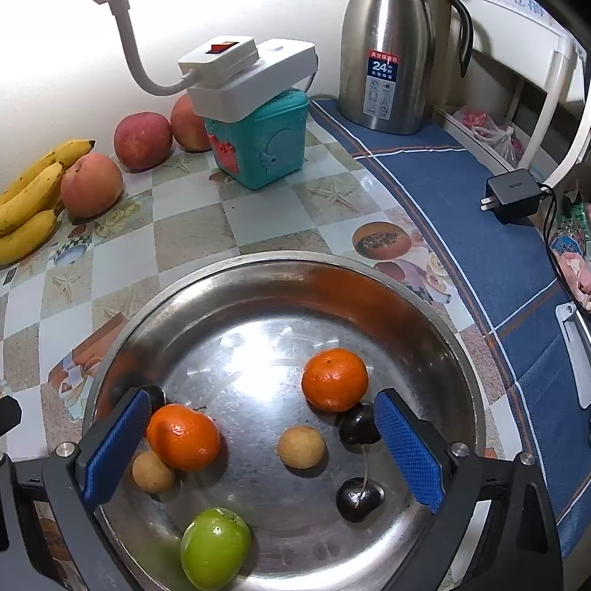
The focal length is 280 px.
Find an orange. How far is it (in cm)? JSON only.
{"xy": [335, 376], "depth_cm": 13.6}
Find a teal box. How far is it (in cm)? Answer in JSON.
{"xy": [260, 148], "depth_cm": 20.0}
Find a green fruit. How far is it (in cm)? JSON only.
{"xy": [217, 540], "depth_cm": 10.3}
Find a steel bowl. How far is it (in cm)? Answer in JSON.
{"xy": [229, 337], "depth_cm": 18.1}
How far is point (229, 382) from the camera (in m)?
0.171
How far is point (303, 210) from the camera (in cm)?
22.6
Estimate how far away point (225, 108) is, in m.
0.152
